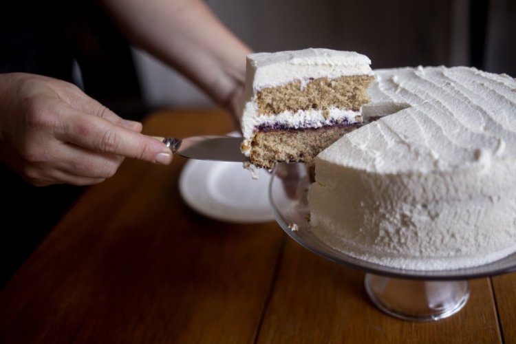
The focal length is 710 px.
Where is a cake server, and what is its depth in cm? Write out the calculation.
Location: (208, 148)
Opposite edges: (163, 142), (245, 155)
Apparent size = sqrt((245 - 163)^2 + (155 - 142)^2) = 83 px
True size: about 7.8 cm
Depth = focal length * true size / apparent size = 710 * 7.8 / 83 = 66.7 cm
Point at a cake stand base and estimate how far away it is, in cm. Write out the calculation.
Location: (416, 297)
Opposite edges: (368, 293), (467, 300)
Apparent size = sqrt((467 - 368)^2 + (300 - 293)^2) = 99 px
True size: about 9.4 cm
Depth = focal length * true size / apparent size = 710 * 9.4 / 99 = 67.4 cm
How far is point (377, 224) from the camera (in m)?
0.579
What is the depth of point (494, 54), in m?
1.195
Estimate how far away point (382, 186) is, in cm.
56.1
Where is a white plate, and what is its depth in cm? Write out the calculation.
Location: (226, 191)
Opposite edges: (179, 177), (270, 205)
Apparent size = sqrt((270 - 179)^2 + (205 - 177)^2) = 95 px
True size: about 11.6 cm
Depth = focal length * true size / apparent size = 710 * 11.6 / 95 = 86.7 cm
